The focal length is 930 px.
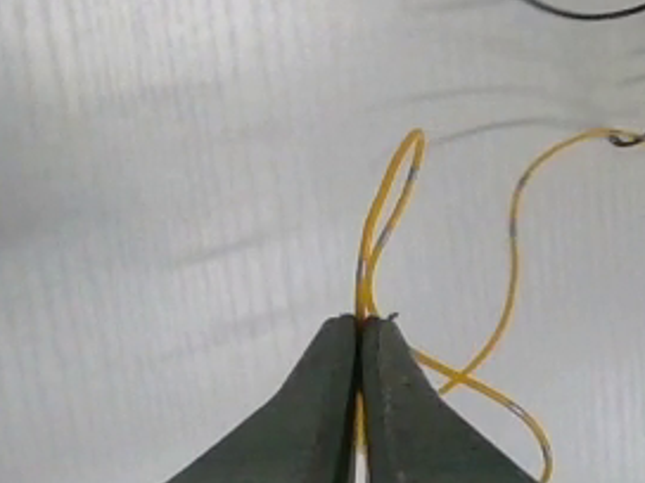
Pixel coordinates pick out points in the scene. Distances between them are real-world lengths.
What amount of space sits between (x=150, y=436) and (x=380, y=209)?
0.08 meters

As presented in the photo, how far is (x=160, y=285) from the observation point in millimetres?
222

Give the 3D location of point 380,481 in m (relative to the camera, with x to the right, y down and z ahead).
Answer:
(0.005, 0.022, 0.084)

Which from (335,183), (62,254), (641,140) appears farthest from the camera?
(641,140)

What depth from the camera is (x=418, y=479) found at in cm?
8.2

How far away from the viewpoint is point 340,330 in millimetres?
136

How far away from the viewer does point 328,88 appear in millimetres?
228

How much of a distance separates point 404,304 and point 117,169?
8.7cm

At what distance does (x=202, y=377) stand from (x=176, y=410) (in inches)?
0.40

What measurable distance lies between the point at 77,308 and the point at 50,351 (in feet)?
0.04

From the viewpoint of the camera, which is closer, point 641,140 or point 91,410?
point 91,410

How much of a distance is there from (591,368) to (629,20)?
108mm

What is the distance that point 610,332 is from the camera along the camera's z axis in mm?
291

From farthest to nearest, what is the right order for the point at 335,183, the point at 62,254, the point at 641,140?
1. the point at 641,140
2. the point at 335,183
3. the point at 62,254

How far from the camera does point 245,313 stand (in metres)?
0.23

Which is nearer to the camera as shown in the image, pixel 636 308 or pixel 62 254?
pixel 62 254

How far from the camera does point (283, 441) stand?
0.305 feet

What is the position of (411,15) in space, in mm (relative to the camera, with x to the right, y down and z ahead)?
(21, -57, 233)

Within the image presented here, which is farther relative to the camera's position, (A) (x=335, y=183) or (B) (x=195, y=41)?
(A) (x=335, y=183)

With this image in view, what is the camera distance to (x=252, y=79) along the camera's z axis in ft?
0.72

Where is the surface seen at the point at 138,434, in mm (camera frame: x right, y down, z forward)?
(-46, 48, 230)

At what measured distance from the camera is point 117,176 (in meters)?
0.21

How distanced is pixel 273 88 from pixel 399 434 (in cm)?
14.2
